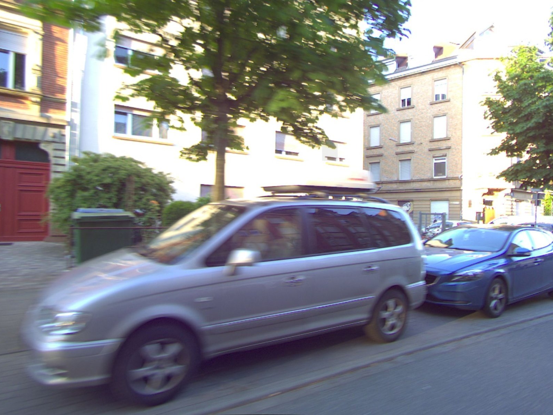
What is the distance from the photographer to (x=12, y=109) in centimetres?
1165

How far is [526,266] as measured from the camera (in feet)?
19.9

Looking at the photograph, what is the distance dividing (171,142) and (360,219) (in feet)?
40.4

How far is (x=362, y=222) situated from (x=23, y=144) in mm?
15181

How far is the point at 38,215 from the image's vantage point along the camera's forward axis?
40.6 ft

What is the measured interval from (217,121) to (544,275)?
652 cm

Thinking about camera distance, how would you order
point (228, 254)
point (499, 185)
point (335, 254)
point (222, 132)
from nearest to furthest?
point (228, 254), point (335, 254), point (222, 132), point (499, 185)

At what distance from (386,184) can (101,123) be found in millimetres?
28053

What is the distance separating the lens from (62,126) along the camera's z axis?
41.0 feet

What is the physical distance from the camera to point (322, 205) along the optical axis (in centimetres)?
407

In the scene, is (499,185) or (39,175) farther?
(499,185)

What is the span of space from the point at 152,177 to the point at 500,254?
9.80 meters

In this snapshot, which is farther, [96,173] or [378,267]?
[96,173]

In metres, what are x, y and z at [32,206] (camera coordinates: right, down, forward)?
(-9.04, -0.03, 12.30)

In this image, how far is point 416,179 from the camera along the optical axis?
32931 mm

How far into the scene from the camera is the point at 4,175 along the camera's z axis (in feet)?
38.8

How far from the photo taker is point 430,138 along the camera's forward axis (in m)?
32.2

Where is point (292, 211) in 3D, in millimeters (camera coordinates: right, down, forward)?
(174, 39, 3763)

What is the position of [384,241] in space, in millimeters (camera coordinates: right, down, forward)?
(1471, 442, 4693)

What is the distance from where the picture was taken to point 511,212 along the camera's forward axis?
102ft

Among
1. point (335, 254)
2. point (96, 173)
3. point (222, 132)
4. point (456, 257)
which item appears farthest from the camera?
point (96, 173)

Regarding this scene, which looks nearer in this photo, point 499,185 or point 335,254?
point 335,254

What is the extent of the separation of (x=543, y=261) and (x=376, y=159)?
2993cm
